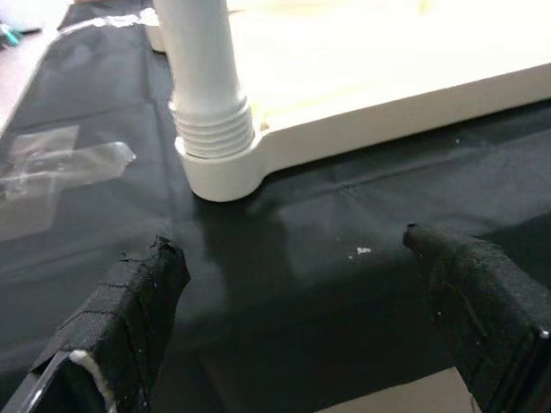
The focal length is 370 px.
### Which one is less deep in the scene, the spot at <112, 138> or the spot at <536, 123>?
The spot at <536, 123>.

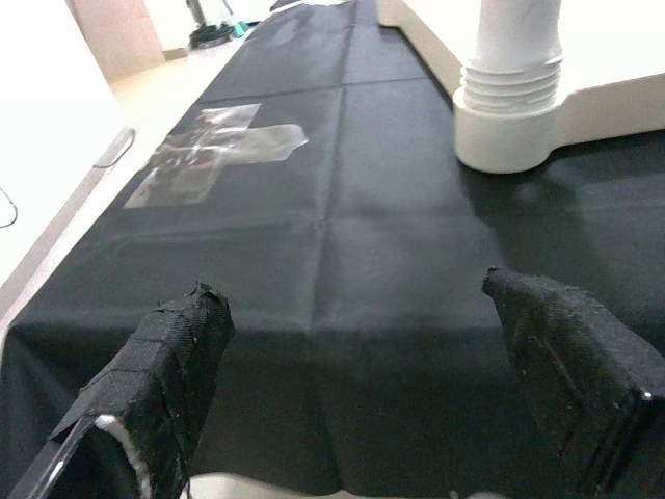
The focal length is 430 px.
### Which one is less deep in the scene, the spot at <136, 188> or the spot at <452, 471>?
The spot at <452, 471>.

